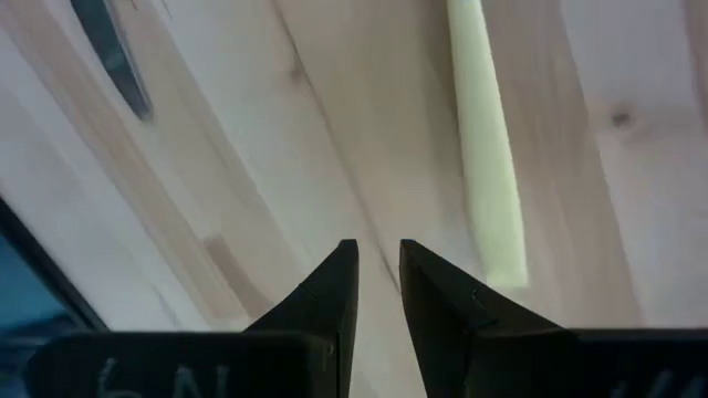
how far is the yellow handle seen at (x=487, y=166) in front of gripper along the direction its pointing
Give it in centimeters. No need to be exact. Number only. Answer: 4
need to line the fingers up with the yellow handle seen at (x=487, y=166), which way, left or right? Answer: right
